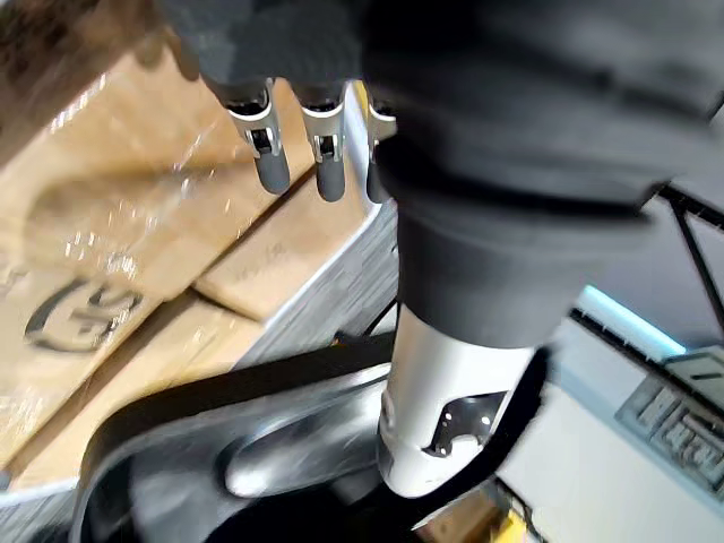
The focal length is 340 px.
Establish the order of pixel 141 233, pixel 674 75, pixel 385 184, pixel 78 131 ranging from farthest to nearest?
1. pixel 141 233
2. pixel 78 131
3. pixel 385 184
4. pixel 674 75

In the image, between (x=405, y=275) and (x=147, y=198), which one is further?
(x=147, y=198)

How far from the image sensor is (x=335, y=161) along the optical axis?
0.18 meters

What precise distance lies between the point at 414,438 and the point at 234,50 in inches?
4.26

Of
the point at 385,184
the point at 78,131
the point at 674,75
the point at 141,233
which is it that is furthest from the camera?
the point at 141,233

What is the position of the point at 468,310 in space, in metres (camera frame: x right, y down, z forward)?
(0.020, 0.006, 0.071)

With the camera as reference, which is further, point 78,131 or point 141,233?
point 141,233

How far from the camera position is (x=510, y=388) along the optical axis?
0.286 feet

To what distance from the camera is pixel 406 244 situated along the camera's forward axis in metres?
0.07

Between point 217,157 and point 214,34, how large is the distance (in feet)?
0.60

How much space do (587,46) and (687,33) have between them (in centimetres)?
1.3

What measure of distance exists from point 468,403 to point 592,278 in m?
0.04

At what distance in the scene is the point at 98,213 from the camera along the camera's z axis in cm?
21.3

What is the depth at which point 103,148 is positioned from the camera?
0.624ft

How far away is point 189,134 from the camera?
218 millimetres

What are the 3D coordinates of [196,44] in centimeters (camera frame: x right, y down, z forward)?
(-4.0, -5.4, 7.9)

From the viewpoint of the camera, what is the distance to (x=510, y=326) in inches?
2.86

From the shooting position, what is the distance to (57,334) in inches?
10.00

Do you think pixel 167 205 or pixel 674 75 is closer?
pixel 674 75

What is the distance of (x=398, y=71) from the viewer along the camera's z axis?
0.06 metres

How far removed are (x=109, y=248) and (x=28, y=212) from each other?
51mm

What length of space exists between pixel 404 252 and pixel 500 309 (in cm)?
2.3

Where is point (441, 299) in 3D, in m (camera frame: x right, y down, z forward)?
(0.015, 0.004, 0.073)
